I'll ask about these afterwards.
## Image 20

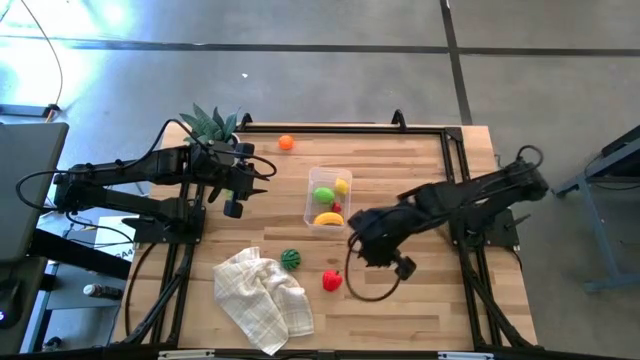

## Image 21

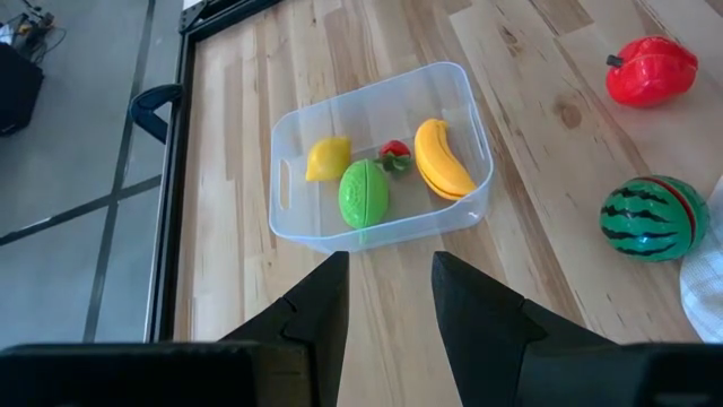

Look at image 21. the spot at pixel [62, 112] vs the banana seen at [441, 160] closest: The banana seen at [441, 160].
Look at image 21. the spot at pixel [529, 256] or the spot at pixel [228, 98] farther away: The spot at pixel [228, 98].
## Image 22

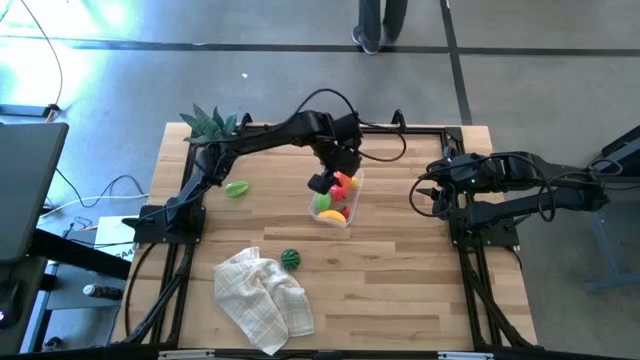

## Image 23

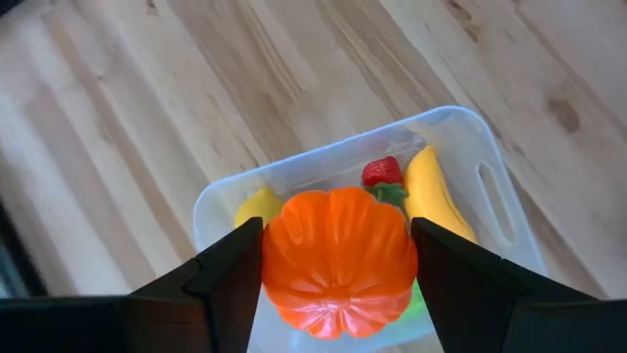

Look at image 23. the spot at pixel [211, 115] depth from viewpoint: 11.3 inches.
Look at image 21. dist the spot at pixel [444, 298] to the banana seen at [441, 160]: 10.1 inches.
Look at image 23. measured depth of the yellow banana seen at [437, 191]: 9.2 inches.
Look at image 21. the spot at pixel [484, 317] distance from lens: 2.8 inches.
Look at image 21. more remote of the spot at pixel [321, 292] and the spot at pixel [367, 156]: The spot at pixel [367, 156].
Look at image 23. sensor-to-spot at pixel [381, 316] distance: 3.7 inches.
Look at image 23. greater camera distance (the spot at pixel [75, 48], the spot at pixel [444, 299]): The spot at pixel [75, 48].
